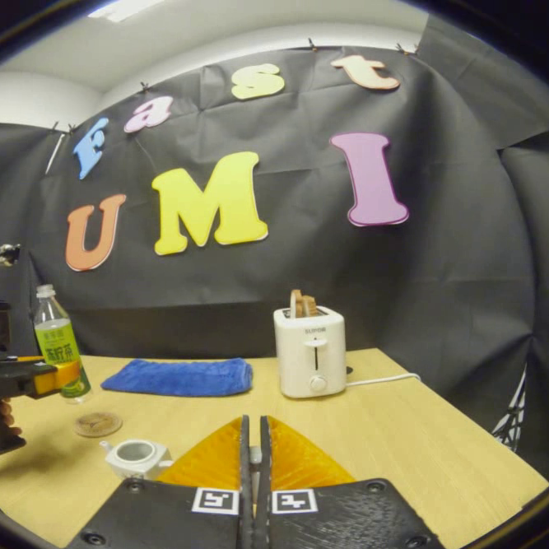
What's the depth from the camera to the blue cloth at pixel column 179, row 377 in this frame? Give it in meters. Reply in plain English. The camera sees the blue cloth at pixel column 179, row 377 at a depth of 0.565 meters.
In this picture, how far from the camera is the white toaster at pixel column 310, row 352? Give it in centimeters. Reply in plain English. The camera is separated from the white toaster at pixel column 310, row 352 by 44.1 centimeters.
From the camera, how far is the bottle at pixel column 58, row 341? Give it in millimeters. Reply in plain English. Along the camera's viewing axis, the bottle at pixel column 58, row 341 is 262 millimeters out.
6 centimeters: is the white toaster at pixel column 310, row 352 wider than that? yes
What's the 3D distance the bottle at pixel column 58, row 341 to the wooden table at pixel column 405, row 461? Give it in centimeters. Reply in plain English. The bottle at pixel column 58, row 341 and the wooden table at pixel column 405, row 461 sit about 46.4 centimeters from each other.
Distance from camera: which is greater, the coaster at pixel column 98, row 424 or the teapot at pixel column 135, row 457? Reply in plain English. Of the pair the coaster at pixel column 98, row 424 and the teapot at pixel column 135, row 457, the one farther out is the coaster.
